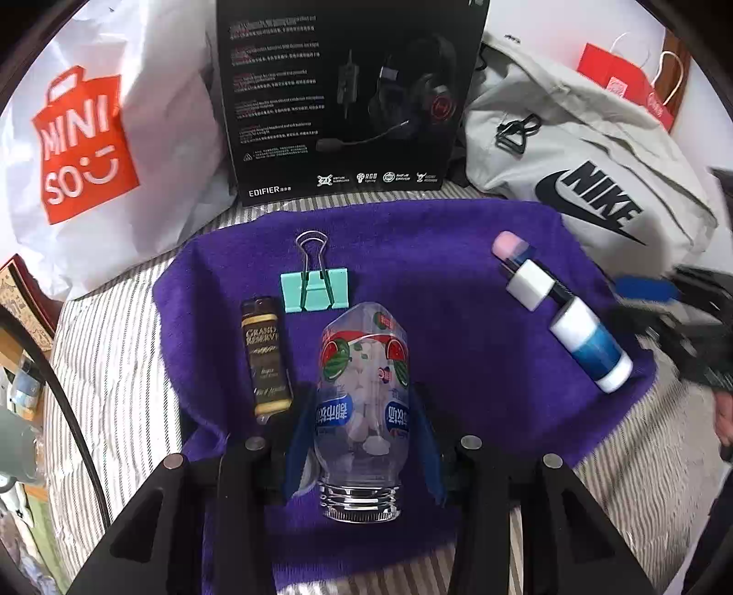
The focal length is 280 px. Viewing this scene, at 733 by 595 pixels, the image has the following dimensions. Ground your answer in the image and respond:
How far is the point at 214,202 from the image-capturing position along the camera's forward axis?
211 mm

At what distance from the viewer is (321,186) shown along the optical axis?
246 mm

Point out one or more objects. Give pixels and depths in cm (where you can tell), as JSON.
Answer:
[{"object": "clear bottle", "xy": [361, 412]}, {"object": "purple towel", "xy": [435, 274], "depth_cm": 20.8}]

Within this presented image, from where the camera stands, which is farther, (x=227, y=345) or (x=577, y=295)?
(x=577, y=295)

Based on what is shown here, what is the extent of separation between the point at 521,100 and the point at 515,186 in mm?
96

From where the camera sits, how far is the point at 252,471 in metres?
0.06

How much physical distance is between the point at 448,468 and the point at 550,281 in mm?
182

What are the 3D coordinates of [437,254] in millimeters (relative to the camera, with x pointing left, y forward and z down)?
(-61, 219, -51)

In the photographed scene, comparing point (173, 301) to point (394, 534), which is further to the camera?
point (173, 301)

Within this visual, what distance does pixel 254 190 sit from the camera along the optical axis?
0.23 meters

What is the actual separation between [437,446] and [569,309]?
162 mm

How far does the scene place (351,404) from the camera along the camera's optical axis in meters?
0.09

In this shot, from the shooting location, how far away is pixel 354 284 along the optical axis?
0.20m

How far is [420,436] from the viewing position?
0.301ft

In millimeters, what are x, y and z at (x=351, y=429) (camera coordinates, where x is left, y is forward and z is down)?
(4, 86, 36)

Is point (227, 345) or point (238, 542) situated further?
point (227, 345)

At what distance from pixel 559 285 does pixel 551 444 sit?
136mm

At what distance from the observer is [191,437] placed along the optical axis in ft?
0.35
